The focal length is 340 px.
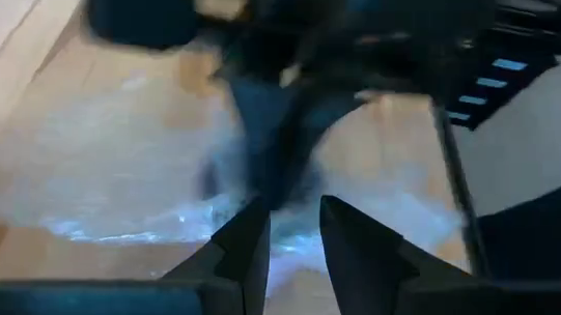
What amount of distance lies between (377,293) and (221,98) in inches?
12.39

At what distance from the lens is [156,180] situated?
0.29 m

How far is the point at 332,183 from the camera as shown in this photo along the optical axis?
0.33 metres

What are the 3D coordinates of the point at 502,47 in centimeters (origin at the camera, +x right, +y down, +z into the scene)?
(33.0, -16.5, 50.8)

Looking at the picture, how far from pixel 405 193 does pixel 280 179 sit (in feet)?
0.63

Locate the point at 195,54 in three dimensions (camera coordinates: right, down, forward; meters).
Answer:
(-0.099, -0.120, 0.383)

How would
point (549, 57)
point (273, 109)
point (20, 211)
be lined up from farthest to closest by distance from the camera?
point (549, 57) > point (20, 211) > point (273, 109)

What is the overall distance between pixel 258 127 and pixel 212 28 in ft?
0.19

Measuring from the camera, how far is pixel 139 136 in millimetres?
312

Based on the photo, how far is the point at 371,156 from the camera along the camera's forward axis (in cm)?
35.8

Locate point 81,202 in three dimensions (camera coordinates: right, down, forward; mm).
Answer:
(-165, 37, 270)

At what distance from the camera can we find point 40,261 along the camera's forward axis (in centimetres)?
24.1

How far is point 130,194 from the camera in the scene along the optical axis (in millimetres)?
282

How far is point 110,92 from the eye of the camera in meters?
0.33

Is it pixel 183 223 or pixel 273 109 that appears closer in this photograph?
pixel 273 109

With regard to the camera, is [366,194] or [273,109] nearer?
[273,109]

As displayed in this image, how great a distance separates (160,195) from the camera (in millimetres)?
287

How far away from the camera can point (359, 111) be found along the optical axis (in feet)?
1.28

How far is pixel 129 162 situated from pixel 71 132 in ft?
0.21

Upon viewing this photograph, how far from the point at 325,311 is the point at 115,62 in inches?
12.66

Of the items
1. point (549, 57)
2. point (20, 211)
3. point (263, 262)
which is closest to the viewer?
point (263, 262)

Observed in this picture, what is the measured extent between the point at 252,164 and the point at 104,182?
0.16m

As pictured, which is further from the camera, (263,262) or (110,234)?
(110,234)
